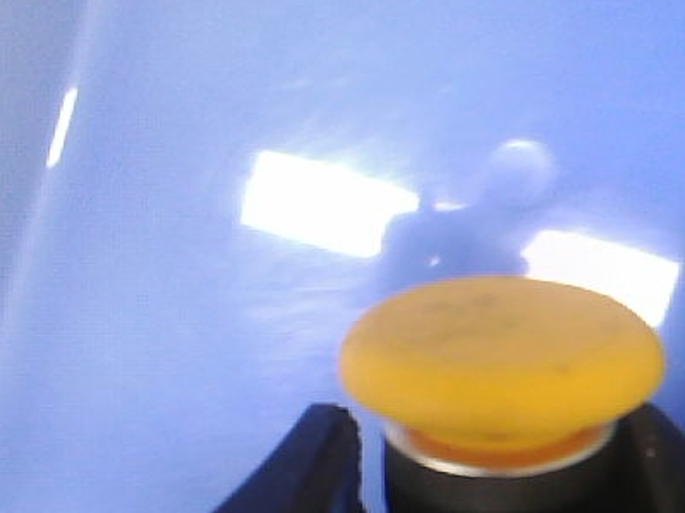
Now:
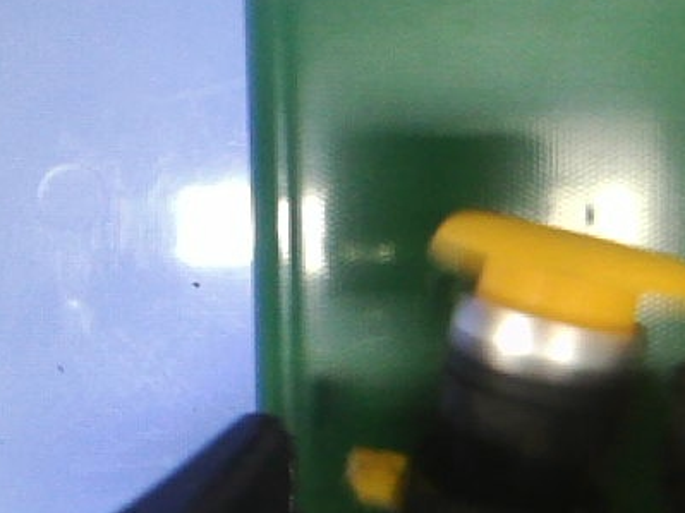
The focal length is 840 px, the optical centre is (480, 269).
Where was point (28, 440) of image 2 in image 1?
hidden
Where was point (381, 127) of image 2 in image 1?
out of view
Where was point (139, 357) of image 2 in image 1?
hidden
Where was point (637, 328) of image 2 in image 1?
out of view
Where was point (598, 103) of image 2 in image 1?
out of view
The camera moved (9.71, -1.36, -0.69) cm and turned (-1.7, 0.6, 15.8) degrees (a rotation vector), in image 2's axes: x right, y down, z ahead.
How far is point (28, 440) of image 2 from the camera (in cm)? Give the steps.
Same point in image 1: hidden, so can't triangulate
Depth by eye ~ 20.8 cm
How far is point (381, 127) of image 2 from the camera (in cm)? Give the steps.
Same point in image 1: out of view, so can't triangulate
Depth by eye ~ 13.9 cm
